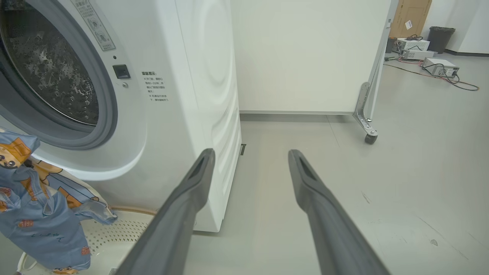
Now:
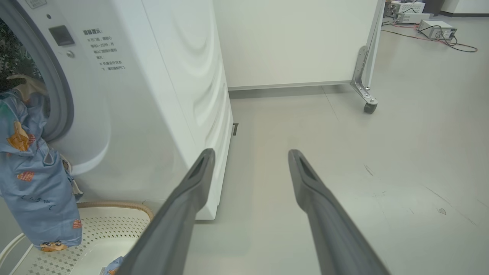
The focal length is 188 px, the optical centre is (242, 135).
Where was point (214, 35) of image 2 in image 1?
[232, 67]
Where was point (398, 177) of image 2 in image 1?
[393, 206]
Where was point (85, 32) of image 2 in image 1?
[143, 73]
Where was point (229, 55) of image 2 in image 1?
[242, 82]
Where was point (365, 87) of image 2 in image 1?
[367, 119]
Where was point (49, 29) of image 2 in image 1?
[113, 66]
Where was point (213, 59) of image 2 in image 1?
[230, 88]
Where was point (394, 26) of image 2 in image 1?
[399, 62]
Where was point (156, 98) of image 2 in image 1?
[187, 123]
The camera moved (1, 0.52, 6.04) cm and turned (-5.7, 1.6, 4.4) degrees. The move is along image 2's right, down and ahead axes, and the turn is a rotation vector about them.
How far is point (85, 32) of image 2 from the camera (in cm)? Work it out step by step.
Same point in image 1: (143, 73)
Lens distortion: too large to triangulate
Estimated depth ~ 19.1 cm
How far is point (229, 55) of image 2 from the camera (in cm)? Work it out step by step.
Same point in image 1: (242, 82)
Lens distortion: small
With the camera's turn undone = (242, 82) rotated by (5.7, -1.6, -4.4) degrees = (232, 61)
Shift in y = 61 - 55 = 6 px, too small to triangulate
Estimated depth ~ 81.8 cm
